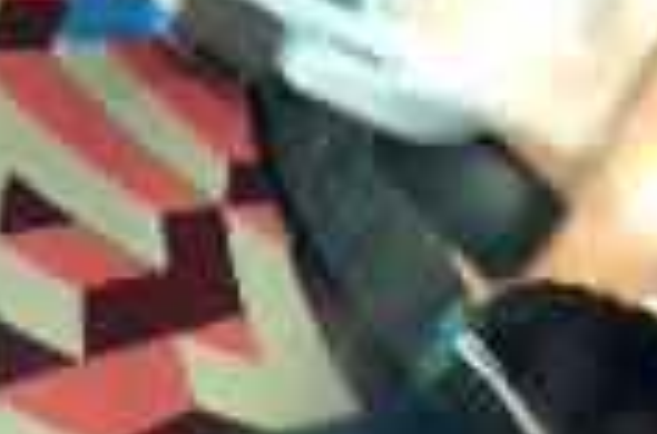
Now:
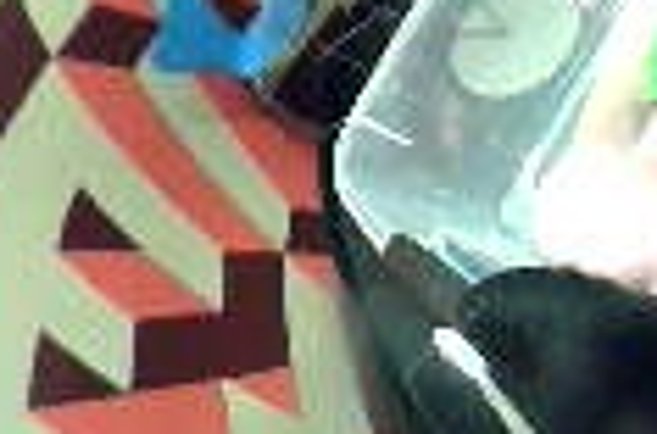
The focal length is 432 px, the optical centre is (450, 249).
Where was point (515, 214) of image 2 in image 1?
[343, 24]
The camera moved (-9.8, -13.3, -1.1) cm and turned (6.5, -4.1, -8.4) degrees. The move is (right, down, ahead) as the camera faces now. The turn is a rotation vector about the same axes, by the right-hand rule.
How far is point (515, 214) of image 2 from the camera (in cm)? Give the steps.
Same point in image 1: (343, 24)
Lens distortion: too large to triangulate
Estimated depth ≈ 37.6 cm
